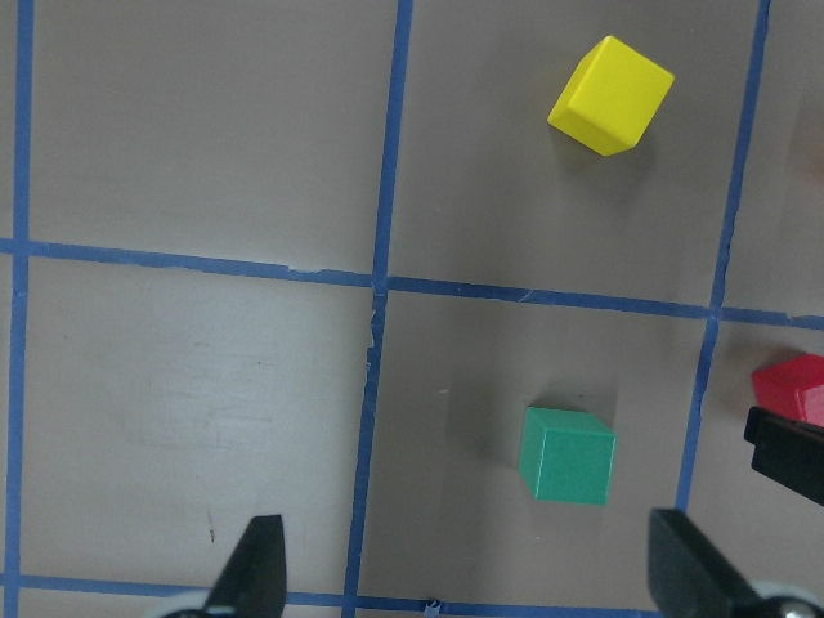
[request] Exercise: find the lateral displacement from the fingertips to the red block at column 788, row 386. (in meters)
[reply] right by 0.241 meters
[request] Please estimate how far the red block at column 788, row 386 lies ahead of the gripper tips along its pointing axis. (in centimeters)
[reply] 24.2 centimeters
